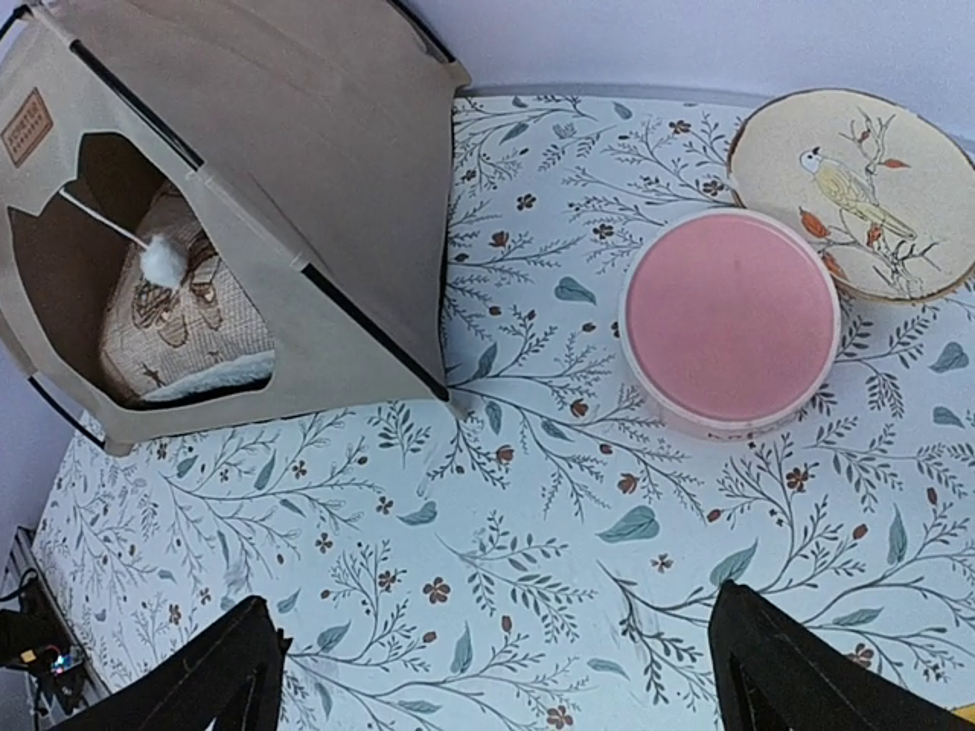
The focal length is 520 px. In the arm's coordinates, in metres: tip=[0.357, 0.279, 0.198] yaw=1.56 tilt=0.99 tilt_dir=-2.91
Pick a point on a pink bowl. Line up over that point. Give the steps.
Pink bowl: pixel (728, 319)
Where the gripper would land: (623, 619)
Gap right in the picture: about 0.080 m
Gap up in the picture: about 0.138 m
Picture right, in the arm's axes = (cos(yaw), sin(yaw)) = (cos(1.56), sin(1.56)) = (0.011, 1.000)
Picture up, in the arm's axes = (-sin(yaw), cos(yaw)) = (-1.000, 0.011)
Move = gap right * picture right + gap up * picture up = 0.080 * (0.011, 1.000) + 0.138 * (-1.000, 0.011) = (-0.137, 0.082) m
New position = tip + move = (0.357, 0.279) + (-0.137, 0.082) = (0.220, 0.361) m
Length of the move = sqrt((-0.137)^2 + 0.082^2) = 0.160 m
Lined up to begin with (within 0.02 m)? 0.160 >= 0.02, so no
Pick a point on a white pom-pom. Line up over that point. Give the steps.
White pom-pom: pixel (163, 259)
Where the gripper would land: (623, 619)
Gap right in the picture: about -0.278 m
Gap up in the picture: about 0.235 m
Picture right, in the arm's axes = (cos(yaw), sin(yaw)) = (cos(1.56), sin(1.56)) = (0.011, 1.000)
Picture up, in the arm's axes = (-sin(yaw), cos(yaw)) = (-1.000, 0.011)
Move = gap right * picture right + gap up * picture up = -0.278 * (0.011, 1.000) + 0.235 * (-1.000, 0.011) = (-0.238, -0.275) m
New position = tip + move = (0.357, 0.279) + (-0.238, -0.275) = (0.119, 0.004) m
Length of the move = sqrt((-0.238)^2 + (-0.275)^2) = 0.364 m
Lined up to begin with (within 0.02 m)? 0.364 >= 0.02, so no
